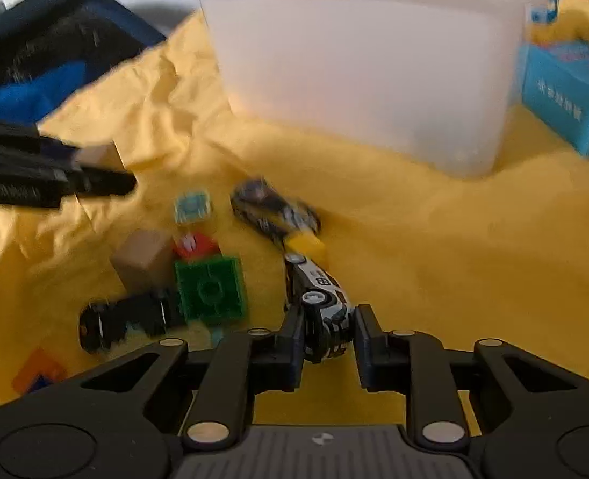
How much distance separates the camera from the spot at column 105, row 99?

That's 413 mm.

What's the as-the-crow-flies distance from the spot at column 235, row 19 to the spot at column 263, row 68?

Around 47 mm, point to point.

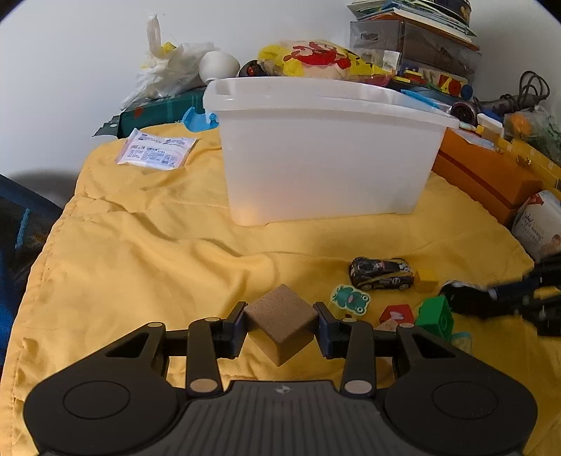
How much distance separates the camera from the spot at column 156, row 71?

That's 398 mm.

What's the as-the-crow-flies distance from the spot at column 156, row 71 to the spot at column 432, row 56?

Around 644 mm, point to point.

